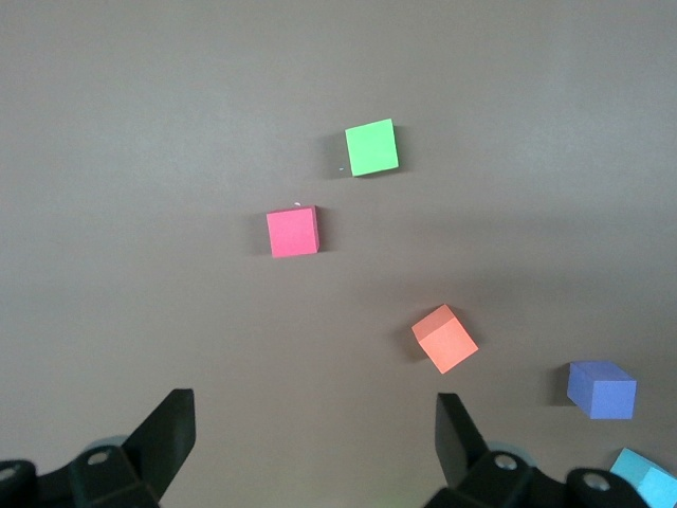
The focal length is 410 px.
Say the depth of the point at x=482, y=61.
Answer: 0.550m
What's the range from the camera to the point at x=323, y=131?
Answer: 0.570m
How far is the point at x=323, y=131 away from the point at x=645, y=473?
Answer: 0.690m
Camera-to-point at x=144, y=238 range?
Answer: 0.602m
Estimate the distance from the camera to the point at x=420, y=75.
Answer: 0.554m
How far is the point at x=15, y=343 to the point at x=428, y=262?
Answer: 0.652m
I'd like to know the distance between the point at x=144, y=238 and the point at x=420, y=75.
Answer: 0.457m
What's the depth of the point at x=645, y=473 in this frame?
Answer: 0.606m
